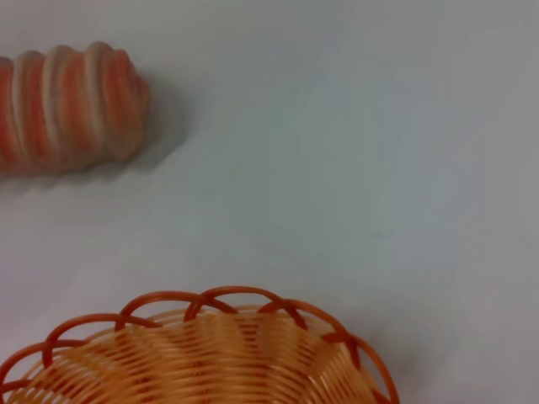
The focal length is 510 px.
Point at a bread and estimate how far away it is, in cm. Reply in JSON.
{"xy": [66, 106], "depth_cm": 24.1}
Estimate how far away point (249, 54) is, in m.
0.282
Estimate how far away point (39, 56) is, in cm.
25.6
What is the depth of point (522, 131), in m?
0.241
